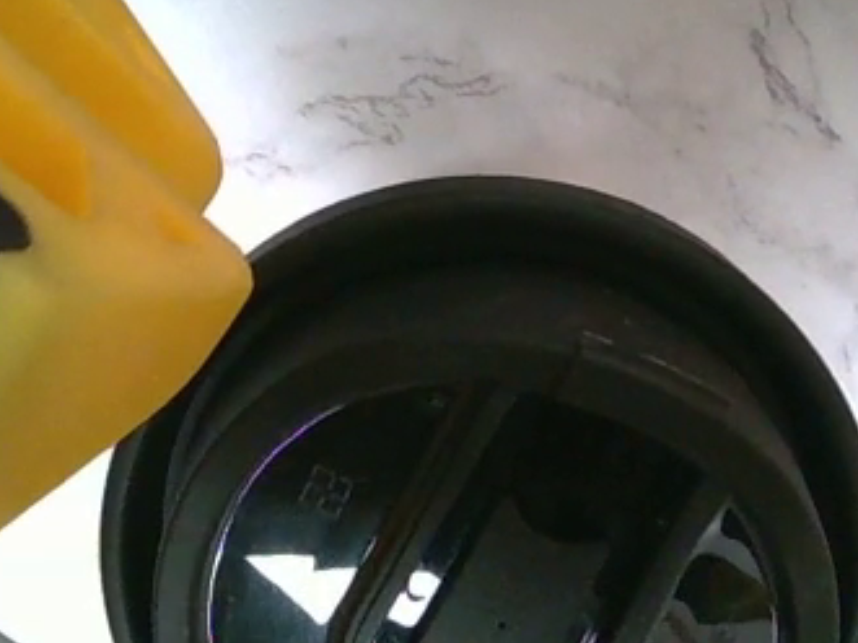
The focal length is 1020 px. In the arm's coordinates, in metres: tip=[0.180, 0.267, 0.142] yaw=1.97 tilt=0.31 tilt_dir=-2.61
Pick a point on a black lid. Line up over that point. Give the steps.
Black lid: at (498, 530)
Where the gripper would land: (386, 555)
Offset right in the image ≈ 0.011 m
Offset up in the image ≈ 0.003 m
Image right, in the arm's axes = (cos(yaw), sin(yaw)) = (cos(1.97), sin(1.97)) = (-0.389, 0.921)
Image up, in the arm's axes = (-sin(yaw), cos(yaw)) = (-0.921, -0.389)
Move = offset right * image right + offset up * image up = 0.011 * (-0.389, 0.921) + 0.003 * (-0.921, -0.389) = (-0.007, 0.009) m
Goal = tip + move = (0.180, 0.267) + (-0.007, 0.009) = (0.173, 0.276) m
Distance to move = sqrt((-0.007)^2 + 0.009^2) = 0.011 m
Lined up before moving (within 0.02 m)? 0.011 < 0.02, so yes
